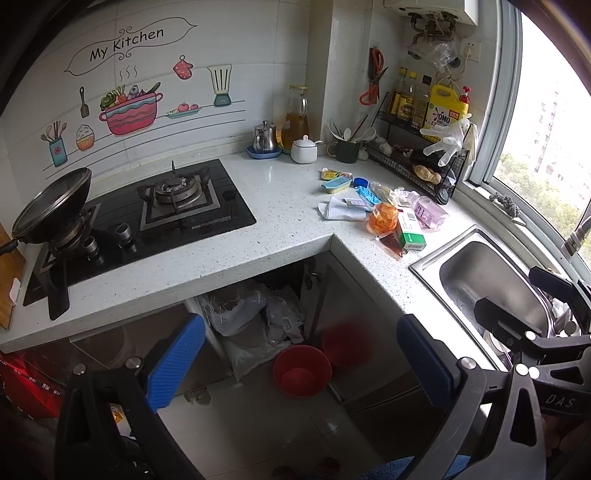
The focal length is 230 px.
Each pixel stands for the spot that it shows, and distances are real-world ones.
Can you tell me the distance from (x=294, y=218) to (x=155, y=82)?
2.226 feet

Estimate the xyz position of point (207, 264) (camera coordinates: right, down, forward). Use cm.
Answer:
(-17.4, 3.2, 40.5)

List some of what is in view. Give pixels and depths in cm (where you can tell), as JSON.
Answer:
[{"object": "black gas hob", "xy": [192, 207], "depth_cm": 51.2}, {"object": "white counter", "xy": [281, 207], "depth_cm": 55.4}, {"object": "brown sauce packet", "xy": [392, 246], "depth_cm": 46.6}, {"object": "blue cap", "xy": [360, 182]}, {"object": "wok", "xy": [55, 207]}, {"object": "pink plastic pack", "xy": [429, 212], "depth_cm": 52.2}]

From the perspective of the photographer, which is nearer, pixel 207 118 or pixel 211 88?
pixel 211 88

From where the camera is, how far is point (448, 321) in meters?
0.334

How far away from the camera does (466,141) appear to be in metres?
0.512

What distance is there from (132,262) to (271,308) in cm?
54.2

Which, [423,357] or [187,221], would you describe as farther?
[187,221]

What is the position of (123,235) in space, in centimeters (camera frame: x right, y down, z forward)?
(-39.2, -2.7, 39.2)

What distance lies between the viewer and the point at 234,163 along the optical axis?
2.453 ft

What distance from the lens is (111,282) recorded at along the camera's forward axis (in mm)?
343

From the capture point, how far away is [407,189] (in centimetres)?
69.9

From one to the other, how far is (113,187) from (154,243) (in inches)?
17.57

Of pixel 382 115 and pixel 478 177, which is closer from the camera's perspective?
pixel 478 177

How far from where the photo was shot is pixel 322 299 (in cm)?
67.1

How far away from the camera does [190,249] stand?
428mm

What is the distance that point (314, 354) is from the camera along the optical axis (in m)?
0.848

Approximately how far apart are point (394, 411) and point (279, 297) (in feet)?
1.897
